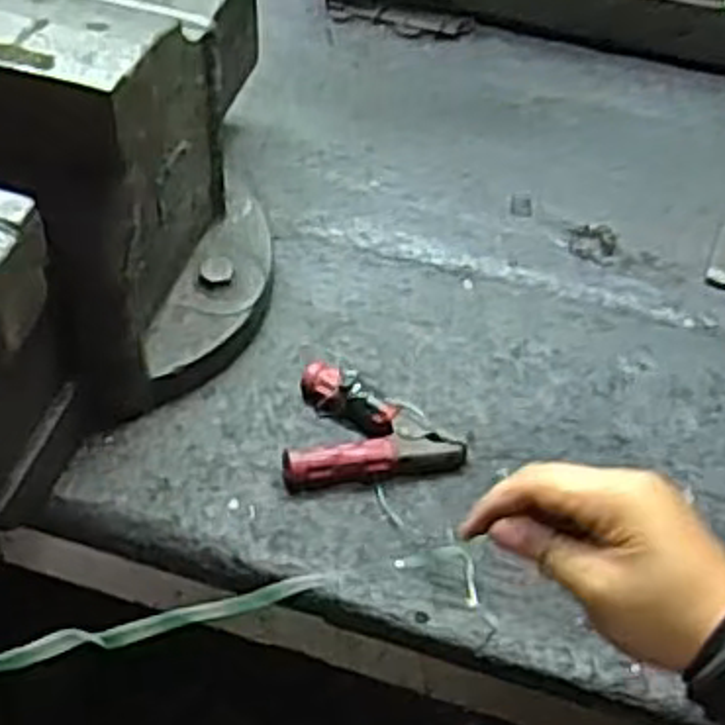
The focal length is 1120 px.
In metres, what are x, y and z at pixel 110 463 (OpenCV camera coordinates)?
(-0.160, 0.064, 0.697)

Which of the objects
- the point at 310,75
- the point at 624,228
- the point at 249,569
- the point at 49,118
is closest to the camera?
the point at 49,118

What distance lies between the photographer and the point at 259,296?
0.764 meters

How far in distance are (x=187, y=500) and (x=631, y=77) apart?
0.568 metres

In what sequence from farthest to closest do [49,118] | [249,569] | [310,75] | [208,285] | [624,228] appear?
[310,75] > [624,228] > [208,285] > [249,569] > [49,118]

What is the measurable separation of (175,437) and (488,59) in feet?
1.611

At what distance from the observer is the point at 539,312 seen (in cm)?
81.3

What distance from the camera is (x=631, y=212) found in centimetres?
88.3

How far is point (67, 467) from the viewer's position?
27.13 inches

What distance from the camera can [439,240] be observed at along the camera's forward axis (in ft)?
2.820

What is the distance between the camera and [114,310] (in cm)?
64.5

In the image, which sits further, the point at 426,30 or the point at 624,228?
the point at 426,30

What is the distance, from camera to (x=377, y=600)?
66.1 centimetres

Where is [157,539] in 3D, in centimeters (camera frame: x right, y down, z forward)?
(-12.5, 10.8, 67.2)

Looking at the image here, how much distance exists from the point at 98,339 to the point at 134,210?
91 mm

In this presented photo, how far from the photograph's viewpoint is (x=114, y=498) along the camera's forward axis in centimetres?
68.2

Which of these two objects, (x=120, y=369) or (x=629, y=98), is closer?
(x=120, y=369)

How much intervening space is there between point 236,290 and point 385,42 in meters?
0.368

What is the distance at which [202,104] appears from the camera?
0.709 m

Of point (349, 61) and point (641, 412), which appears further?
point (349, 61)

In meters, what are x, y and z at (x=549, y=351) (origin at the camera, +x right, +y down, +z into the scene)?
(0.129, -0.007, 0.790)

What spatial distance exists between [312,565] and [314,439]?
0.305ft

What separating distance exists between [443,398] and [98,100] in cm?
33.7
